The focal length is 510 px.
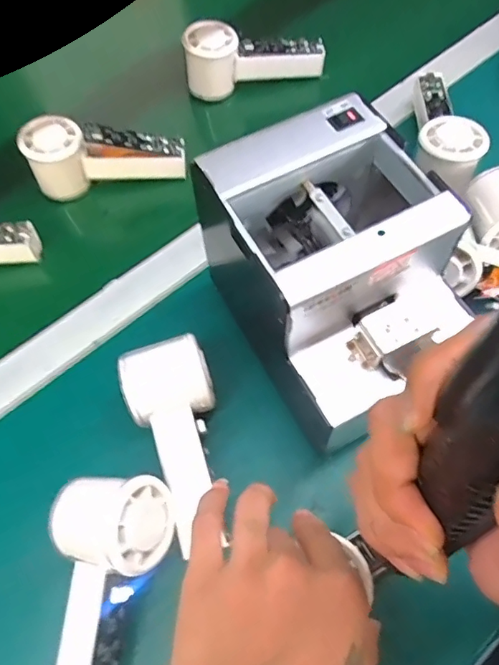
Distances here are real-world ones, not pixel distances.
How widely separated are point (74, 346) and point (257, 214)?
200 millimetres

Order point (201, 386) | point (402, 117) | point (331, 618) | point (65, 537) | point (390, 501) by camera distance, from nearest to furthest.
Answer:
point (390, 501) → point (331, 618) → point (65, 537) → point (201, 386) → point (402, 117)

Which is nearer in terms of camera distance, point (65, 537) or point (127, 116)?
point (65, 537)

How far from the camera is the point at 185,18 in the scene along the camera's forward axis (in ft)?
2.959

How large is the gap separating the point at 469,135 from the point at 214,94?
11.38 inches

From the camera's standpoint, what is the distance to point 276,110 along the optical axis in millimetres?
611

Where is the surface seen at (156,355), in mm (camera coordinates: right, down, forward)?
(-66, 17, 366)

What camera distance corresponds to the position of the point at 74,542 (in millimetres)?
314

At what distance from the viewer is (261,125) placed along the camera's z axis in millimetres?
621

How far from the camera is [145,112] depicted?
932mm

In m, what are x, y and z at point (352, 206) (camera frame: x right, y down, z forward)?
(0.077, -0.094, 0.382)

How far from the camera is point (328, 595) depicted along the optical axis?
214mm

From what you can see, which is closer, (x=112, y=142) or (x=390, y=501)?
(x=390, y=501)

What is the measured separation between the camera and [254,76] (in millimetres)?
574

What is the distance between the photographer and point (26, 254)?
1.534 feet

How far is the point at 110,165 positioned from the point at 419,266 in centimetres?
31.7

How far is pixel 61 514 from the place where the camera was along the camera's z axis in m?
0.317

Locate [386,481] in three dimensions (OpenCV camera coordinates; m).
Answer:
(0.049, 0.054, 0.184)

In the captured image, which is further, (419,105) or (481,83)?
(481,83)

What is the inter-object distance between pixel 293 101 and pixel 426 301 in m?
0.368

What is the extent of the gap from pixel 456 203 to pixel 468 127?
0.194 metres

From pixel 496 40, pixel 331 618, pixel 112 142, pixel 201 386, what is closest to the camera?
pixel 331 618

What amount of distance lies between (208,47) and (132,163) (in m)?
0.151
